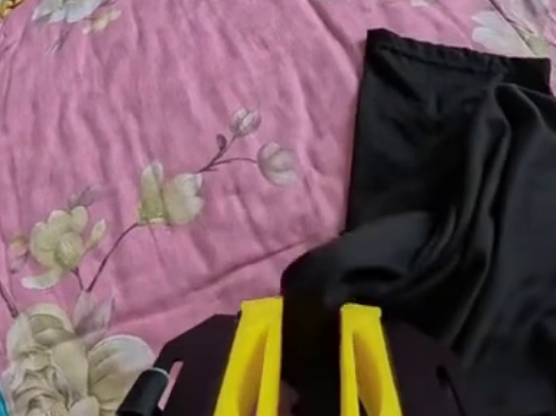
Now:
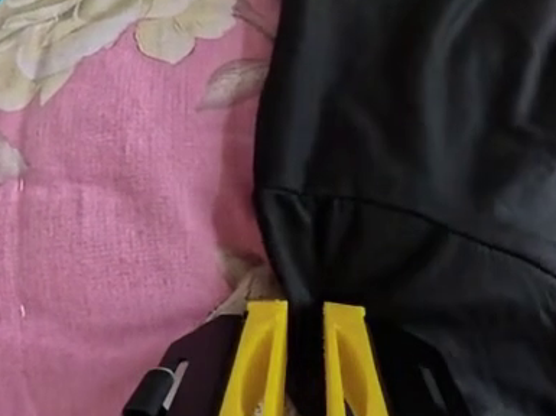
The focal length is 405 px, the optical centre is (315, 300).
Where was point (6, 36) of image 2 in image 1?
out of view
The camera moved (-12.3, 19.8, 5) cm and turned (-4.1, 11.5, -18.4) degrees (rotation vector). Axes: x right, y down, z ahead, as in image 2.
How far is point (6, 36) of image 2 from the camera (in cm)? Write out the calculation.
Same point in image 1: out of view, so can't triangulate
Depth by eye ≈ 15.6 cm
